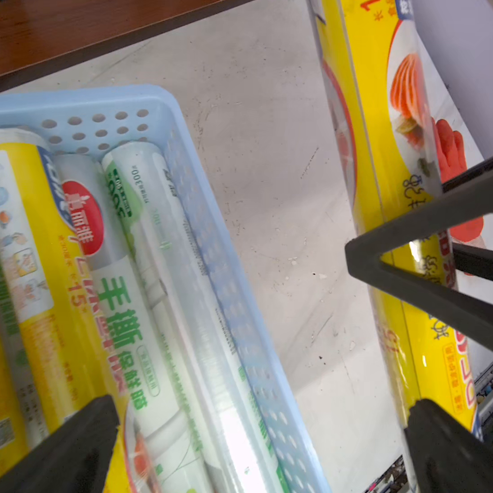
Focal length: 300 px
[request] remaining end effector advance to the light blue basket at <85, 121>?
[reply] 15.9 cm
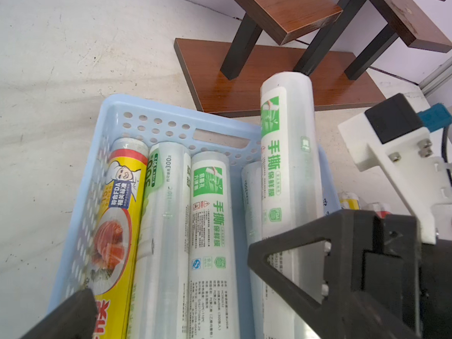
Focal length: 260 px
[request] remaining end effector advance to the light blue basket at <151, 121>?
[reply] 19.2 cm
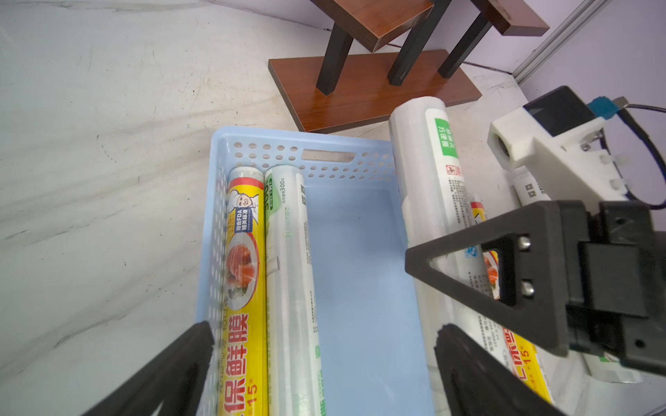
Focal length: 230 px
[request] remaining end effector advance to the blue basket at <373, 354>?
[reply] 10.0 cm
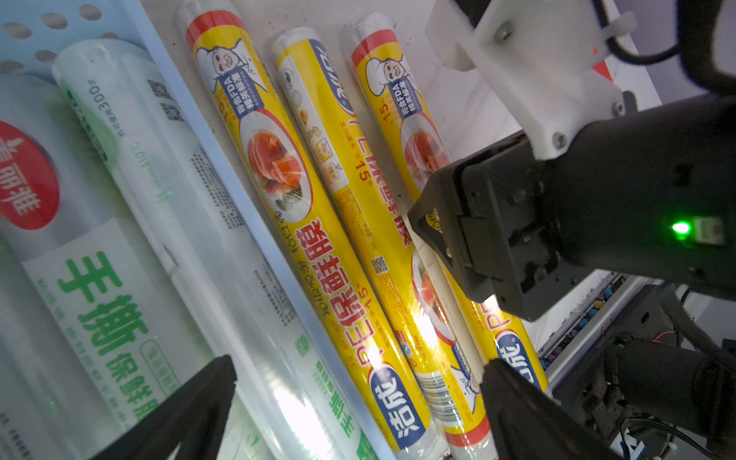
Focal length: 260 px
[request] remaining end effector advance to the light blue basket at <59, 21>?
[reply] 8.9 cm
